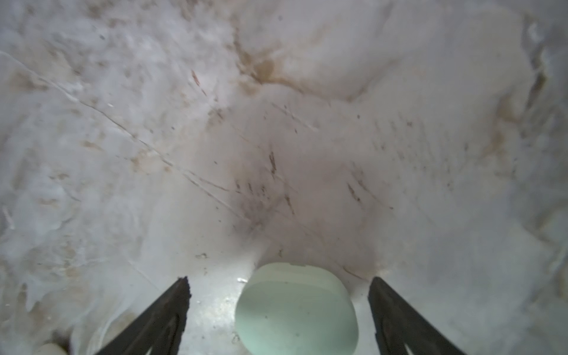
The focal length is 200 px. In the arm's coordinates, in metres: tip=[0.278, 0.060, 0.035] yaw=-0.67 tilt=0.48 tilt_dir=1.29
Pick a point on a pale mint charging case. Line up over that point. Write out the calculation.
Pale mint charging case: pixel (296, 310)
Where the gripper would land: (277, 288)
Offset right in the image: about 0.008 m
Offset up in the image: about -0.009 m
Image right, in the arm's axes = (cos(yaw), sin(yaw)) = (cos(-0.67), sin(-0.67)) = (0.784, -0.621)
Image up, in the arm's axes = (-sin(yaw), cos(yaw)) = (0.621, 0.784)
Move = offset right * image right + offset up * image up = 0.008 * (0.784, -0.621) + (-0.009) * (0.621, 0.784) = (0.001, -0.012) m
Target = tip + move = (0.278, 0.060) + (0.001, -0.012) = (0.279, 0.048) m
Length of the move = sqrt(0.001^2 + (-0.012)^2) = 0.012 m
Lined up to begin with (within 0.02 m)? 0.012 < 0.02, so yes
